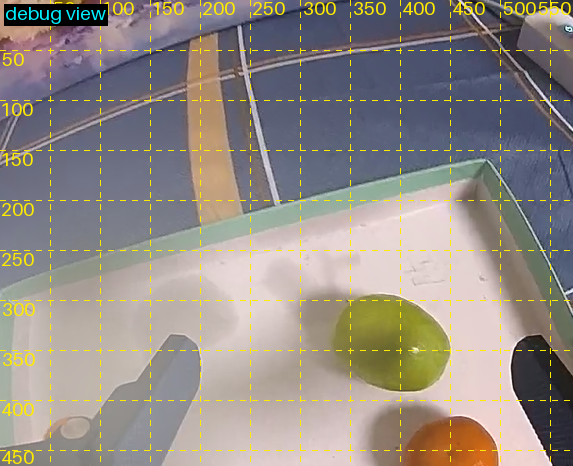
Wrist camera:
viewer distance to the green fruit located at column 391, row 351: 15.8 centimeters
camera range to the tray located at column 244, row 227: 21.2 centimeters
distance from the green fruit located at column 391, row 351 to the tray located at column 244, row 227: 9.5 centimeters
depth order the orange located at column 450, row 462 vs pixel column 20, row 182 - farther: pixel column 20, row 182
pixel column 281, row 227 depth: 21.7 centimeters
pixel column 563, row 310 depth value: 15.7 centimeters
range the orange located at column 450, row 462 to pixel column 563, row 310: 8.5 centimeters
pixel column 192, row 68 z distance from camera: 31.9 centimeters
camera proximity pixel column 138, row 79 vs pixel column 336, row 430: pixel column 336, row 430
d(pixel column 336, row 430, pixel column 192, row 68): 28.0 centimeters
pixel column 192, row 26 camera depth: 33.5 centimeters
